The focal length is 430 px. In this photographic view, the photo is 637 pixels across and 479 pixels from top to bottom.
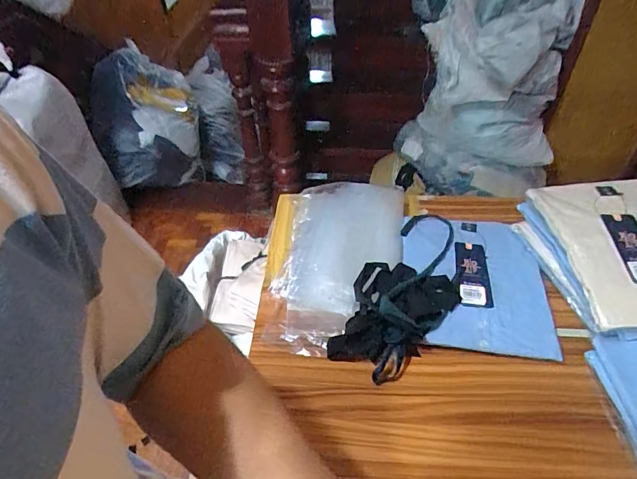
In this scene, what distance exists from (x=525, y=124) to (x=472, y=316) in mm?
1035

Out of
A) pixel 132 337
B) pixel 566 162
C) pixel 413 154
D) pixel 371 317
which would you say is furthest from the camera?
pixel 413 154

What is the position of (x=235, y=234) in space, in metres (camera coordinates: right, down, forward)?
(-0.242, -0.015, 1.253)

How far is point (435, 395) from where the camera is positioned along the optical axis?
55.2 cm

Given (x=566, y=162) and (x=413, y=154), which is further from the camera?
(x=413, y=154)

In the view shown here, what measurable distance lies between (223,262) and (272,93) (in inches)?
27.05

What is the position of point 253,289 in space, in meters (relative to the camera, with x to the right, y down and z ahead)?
(-0.154, 0.120, 1.026)

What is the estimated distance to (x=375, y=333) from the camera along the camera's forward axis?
575 mm

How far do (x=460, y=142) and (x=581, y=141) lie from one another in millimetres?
382

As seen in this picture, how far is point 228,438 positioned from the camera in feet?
0.96

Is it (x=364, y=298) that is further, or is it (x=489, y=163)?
(x=489, y=163)

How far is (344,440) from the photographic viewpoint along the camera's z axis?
1.691ft

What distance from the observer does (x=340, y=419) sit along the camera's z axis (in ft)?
1.74

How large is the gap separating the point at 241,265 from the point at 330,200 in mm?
456

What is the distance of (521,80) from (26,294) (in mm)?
1386

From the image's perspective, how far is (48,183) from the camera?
0.702 feet

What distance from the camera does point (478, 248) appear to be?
686 mm

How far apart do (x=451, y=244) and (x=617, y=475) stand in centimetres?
35.2

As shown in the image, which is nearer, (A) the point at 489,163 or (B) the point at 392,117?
(A) the point at 489,163

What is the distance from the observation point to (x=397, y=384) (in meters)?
0.56

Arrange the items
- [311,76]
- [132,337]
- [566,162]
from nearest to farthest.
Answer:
[132,337], [566,162], [311,76]

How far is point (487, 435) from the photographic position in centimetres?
51.7

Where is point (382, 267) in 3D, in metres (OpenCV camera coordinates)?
(0.095, 0.042, 0.639)
